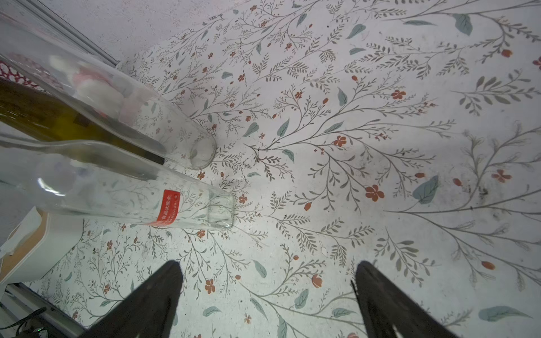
How far off is pixel (307, 158) from whoever took this picture? Use a full sentence. Answer: The estimated depth of pixel (307, 158) from the camera is 10.9 inches.
Between pixel (204, 313) and pixel (79, 61), how far is it? Use a full sentence. Answer: From pixel (79, 61) to pixel (204, 313) it is 12.7 inches.
Which of pixel (204, 313) and pixel (102, 256) is the camera farther from? Use a full sentence. Answer: Given pixel (204, 313) and pixel (102, 256), the farther one from the lens is pixel (102, 256).
Less than 16 inches between the lens and pixel (79, 61)? True or false? Answer: True
Say the depth of pixel (340, 276). Use a full sentence. Answer: From where the picture was taken, pixel (340, 276) is about 8.5 inches away.
Estimate the distance that separates pixel (102, 256) and pixel (98, 186). Use a full sentence. Answer: The 3D distance between pixel (102, 256) and pixel (98, 186) comes to 14.5 inches.
